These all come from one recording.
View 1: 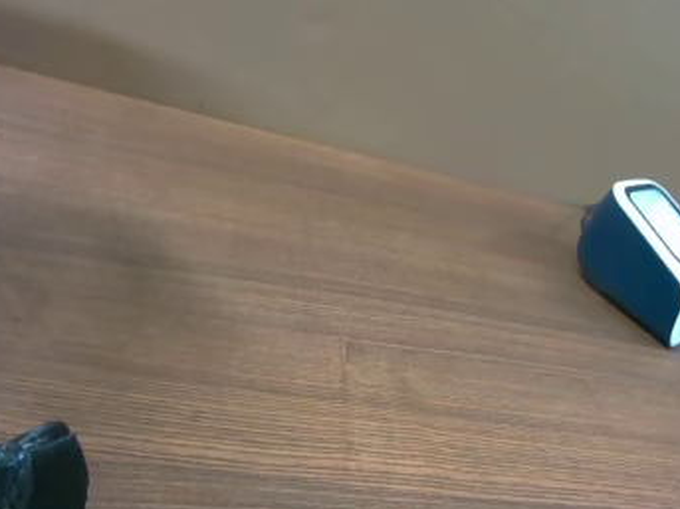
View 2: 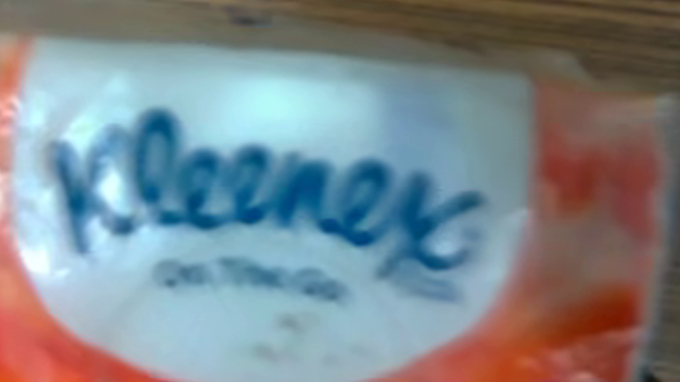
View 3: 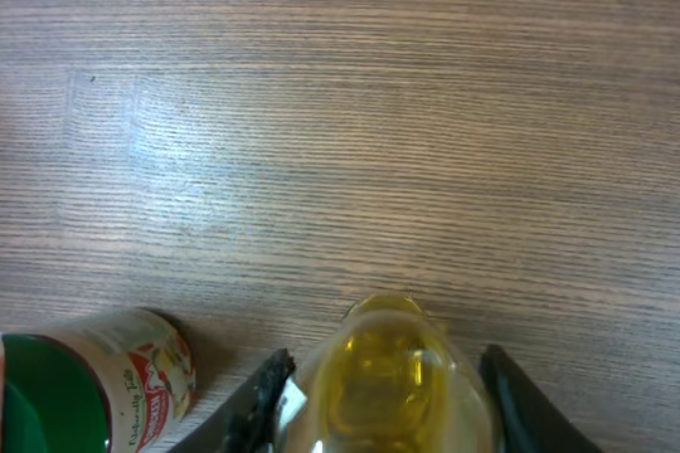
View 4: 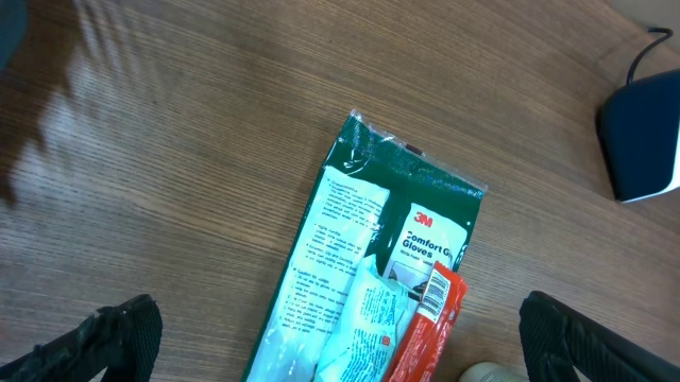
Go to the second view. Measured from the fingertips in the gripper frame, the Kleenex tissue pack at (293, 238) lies 0 centimeters to the right, 4 centimeters up and 2 centimeters back.
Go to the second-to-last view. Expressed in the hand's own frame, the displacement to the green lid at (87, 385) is 10 centimeters to the left, 4 centimeters down and 3 centimeters forward.
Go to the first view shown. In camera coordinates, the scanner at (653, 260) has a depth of 50 centimeters.
